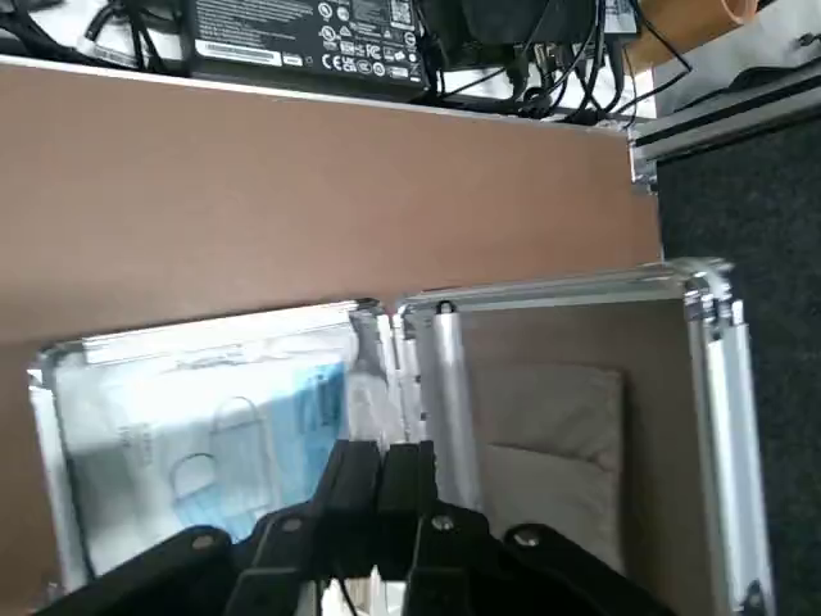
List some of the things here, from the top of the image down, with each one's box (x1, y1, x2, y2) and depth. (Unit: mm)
- black cable: [562, 0, 605, 123]; 540 mm
- black cable: [140, 6, 182, 35]; 329 mm
- black cable: [602, 40, 625, 116]; 535 mm
- black cable: [502, 51, 530, 105]; 455 mm
- black cable: [675, 56, 821, 112]; 510 mm
- blue face mask: [169, 364, 345, 540]; 257 mm

